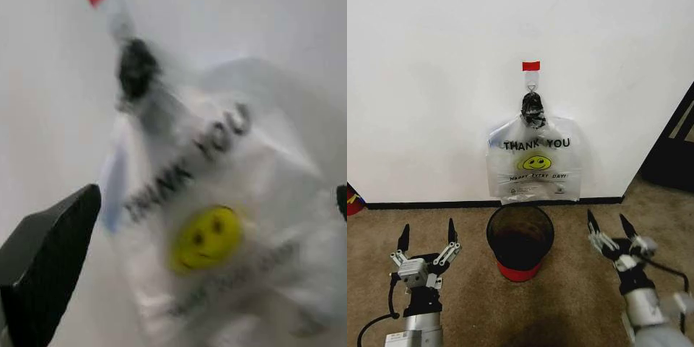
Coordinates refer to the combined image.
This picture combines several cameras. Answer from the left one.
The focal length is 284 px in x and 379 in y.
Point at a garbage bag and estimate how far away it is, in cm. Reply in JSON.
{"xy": [216, 238], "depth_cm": 40.7}
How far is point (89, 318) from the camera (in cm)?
63.2
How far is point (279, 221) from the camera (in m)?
0.342
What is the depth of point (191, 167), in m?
0.415
